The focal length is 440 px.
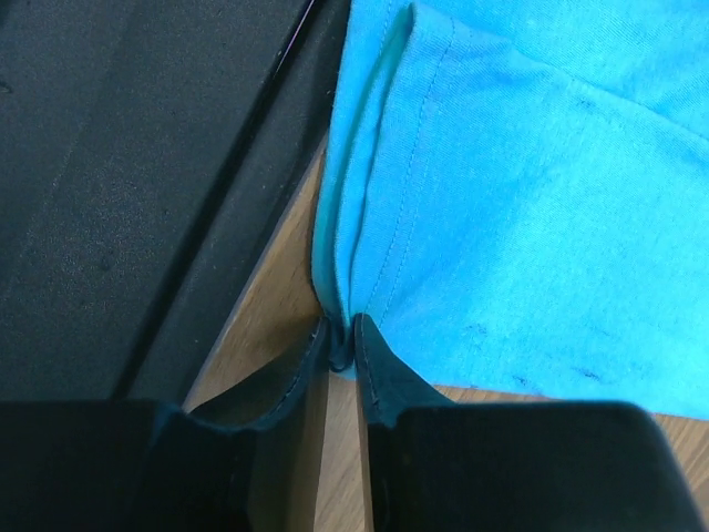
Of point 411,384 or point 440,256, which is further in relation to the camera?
point 440,256

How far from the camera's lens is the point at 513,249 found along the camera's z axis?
0.506 feet

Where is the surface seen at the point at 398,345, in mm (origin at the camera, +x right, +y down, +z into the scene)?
(15, 27, 153)

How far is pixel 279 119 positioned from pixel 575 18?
0.333 ft

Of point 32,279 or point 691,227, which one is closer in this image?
point 32,279

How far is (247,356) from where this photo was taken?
147 mm

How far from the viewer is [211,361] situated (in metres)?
0.145

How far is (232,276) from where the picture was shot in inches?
5.58

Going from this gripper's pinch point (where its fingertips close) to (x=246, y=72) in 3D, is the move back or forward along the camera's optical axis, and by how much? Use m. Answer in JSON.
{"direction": "back", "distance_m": 0.021}

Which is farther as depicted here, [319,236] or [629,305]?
[629,305]

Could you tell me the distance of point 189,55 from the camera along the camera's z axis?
124 millimetres

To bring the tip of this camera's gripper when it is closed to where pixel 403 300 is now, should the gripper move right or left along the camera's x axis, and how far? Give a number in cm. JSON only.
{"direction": "right", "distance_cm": 2.1}

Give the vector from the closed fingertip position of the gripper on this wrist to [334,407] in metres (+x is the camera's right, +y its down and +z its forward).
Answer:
(-0.003, 0.031, 0.009)

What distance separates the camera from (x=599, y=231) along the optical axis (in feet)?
0.534

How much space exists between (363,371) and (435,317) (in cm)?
6.5

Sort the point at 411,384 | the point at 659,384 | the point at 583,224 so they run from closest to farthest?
the point at 411,384
the point at 583,224
the point at 659,384

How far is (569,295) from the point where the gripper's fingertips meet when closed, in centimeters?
8.9

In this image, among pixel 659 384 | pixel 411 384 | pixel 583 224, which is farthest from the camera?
pixel 659 384

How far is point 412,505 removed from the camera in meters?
0.034

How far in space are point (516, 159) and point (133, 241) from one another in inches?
4.93

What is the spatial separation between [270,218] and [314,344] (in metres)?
0.047

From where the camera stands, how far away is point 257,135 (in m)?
0.134

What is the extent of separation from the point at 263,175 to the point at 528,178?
8.9 cm

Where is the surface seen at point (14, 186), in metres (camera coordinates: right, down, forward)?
(-0.095, -0.023, 0.120)

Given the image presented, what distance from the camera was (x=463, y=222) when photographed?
148 millimetres

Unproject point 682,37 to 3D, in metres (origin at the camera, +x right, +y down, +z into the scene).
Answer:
(0.113, -0.080, 0.150)
